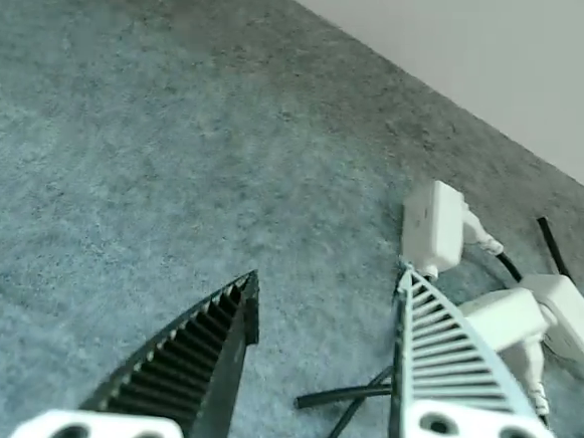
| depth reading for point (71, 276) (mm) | 197 |
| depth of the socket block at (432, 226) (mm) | 256 |
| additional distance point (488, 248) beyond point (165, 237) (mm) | 63 |
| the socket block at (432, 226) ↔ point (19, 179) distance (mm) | 213 |
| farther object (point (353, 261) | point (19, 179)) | point (353, 261) |
